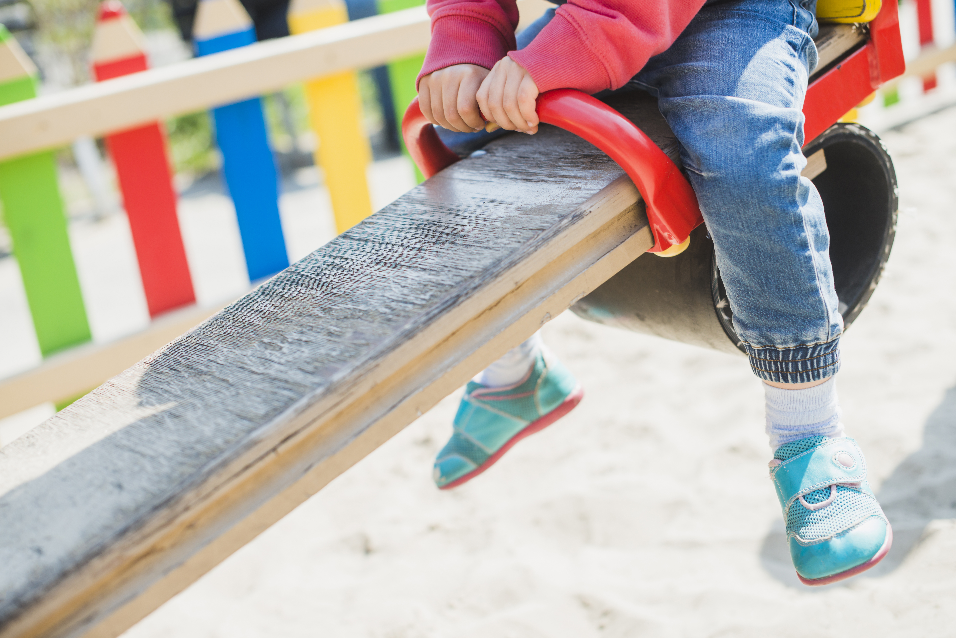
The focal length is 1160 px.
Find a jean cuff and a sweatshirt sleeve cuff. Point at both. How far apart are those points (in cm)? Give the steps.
Jean cuff: at (794, 362), depth ≈ 89.8 cm
Sweatshirt sleeve cuff: at (562, 60), depth ≈ 87.9 cm
Difference across the image ≈ 29.2 cm
Depth difference = 89.8 − 87.9 = 1.9 cm
Distance = √(difference across the image² + depth difference²) = √(29.2² + 1.9²) = 29.3 cm
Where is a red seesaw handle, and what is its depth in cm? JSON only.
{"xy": [602, 135], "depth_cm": 86.3}
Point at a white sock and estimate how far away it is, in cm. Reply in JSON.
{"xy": [802, 413], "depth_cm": 92.2}
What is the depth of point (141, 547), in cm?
73.5
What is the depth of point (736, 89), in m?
0.868
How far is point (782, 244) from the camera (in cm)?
86.2
